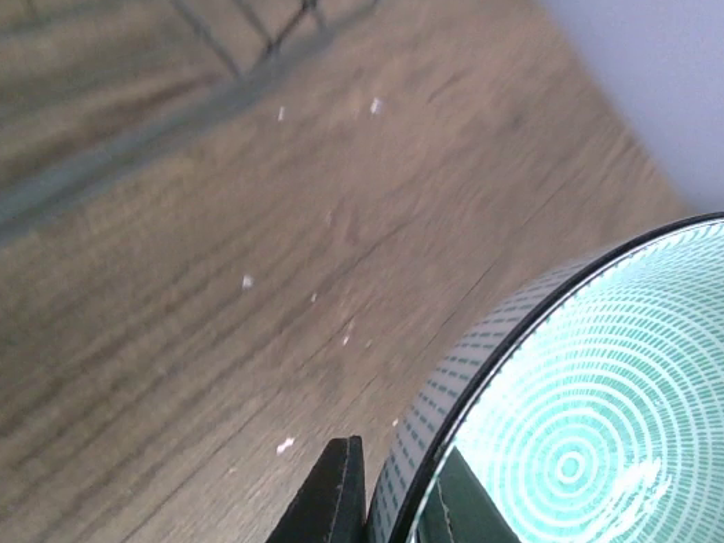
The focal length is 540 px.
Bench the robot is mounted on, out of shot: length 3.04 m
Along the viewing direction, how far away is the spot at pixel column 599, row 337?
Roughly 11.2 cm.
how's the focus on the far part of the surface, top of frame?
soft and blurry
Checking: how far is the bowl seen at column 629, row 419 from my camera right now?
Approximately 11.8 cm.
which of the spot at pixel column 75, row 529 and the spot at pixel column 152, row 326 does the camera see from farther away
That would be the spot at pixel column 152, row 326.
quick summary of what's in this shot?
A teal bowl-like object with a dark rim and a pattern of concentric rings sits by the black gripper fingers, over a brown wood-grain surface dotted with small white specks.
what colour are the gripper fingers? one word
Black
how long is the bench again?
3.04 m
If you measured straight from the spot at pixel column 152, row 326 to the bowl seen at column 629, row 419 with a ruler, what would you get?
18.9 cm
